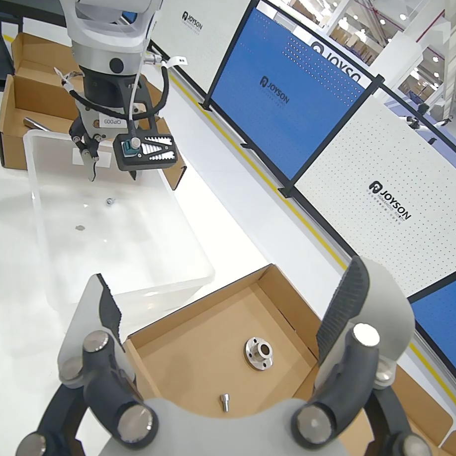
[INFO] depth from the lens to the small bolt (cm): 31.3
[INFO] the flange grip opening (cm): 4.5
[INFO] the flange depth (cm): 37.2
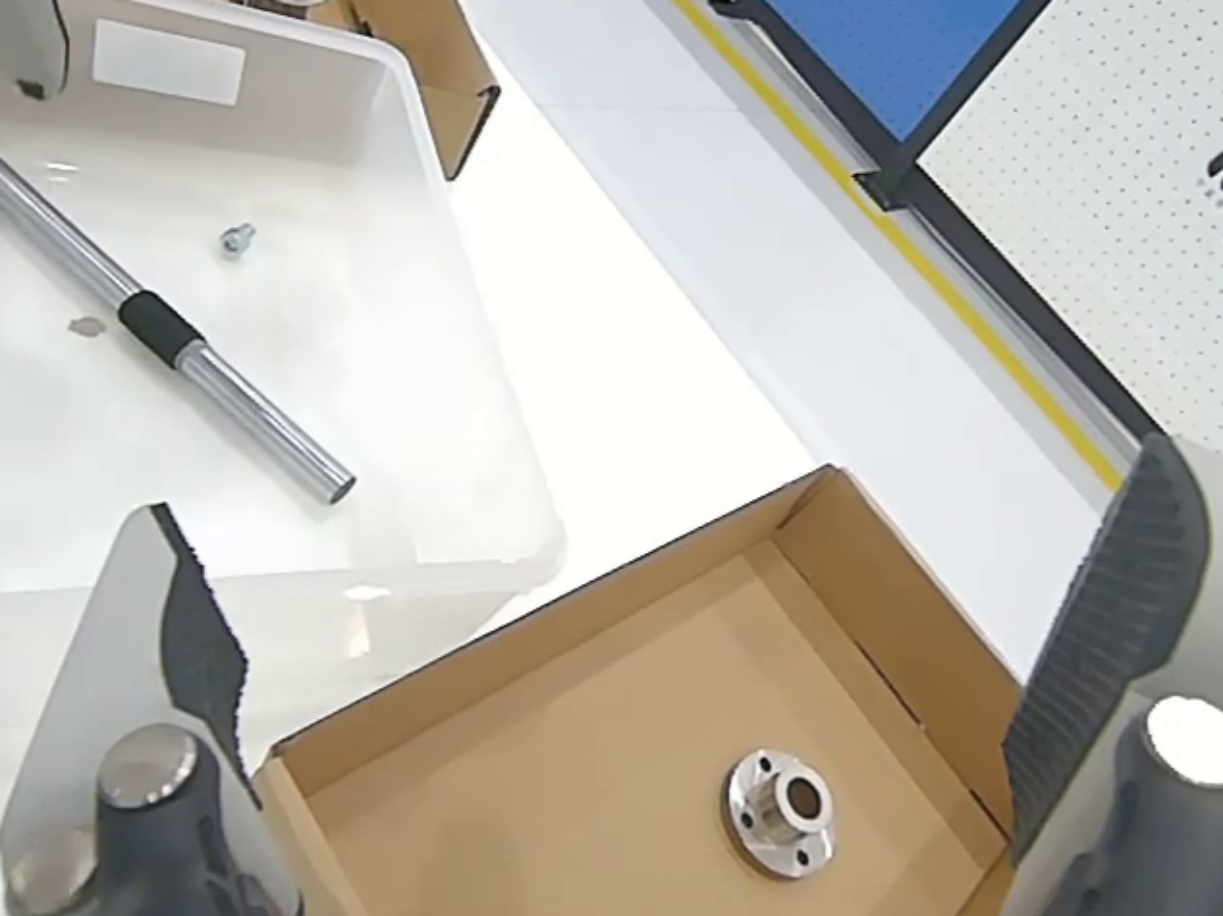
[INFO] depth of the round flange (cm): 37.2
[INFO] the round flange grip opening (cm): 4.6
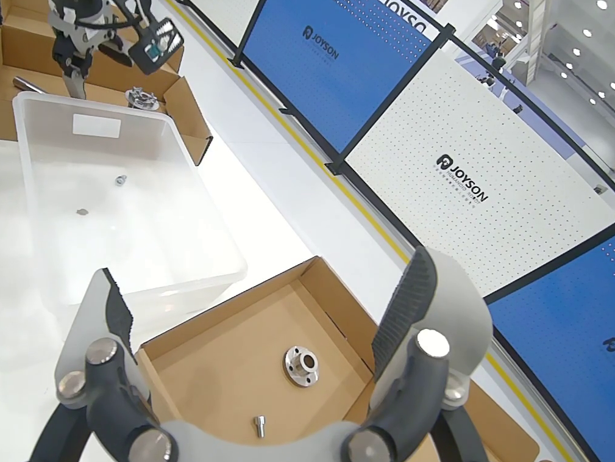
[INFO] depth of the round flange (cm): 37.4
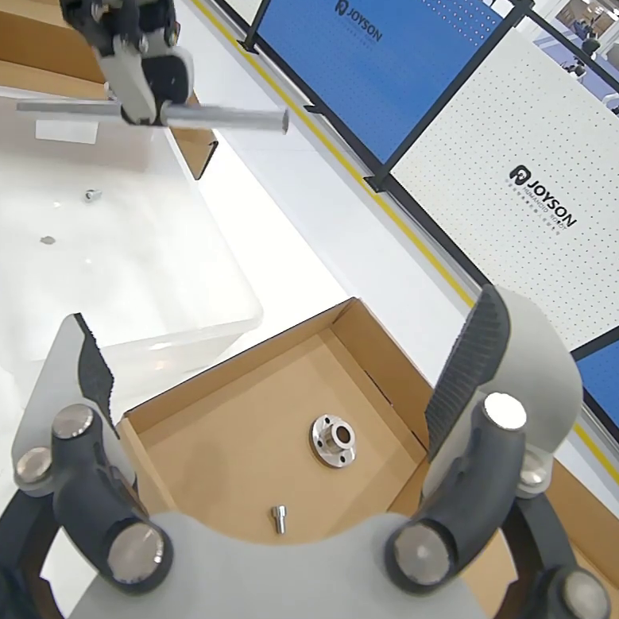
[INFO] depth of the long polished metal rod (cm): 26.1
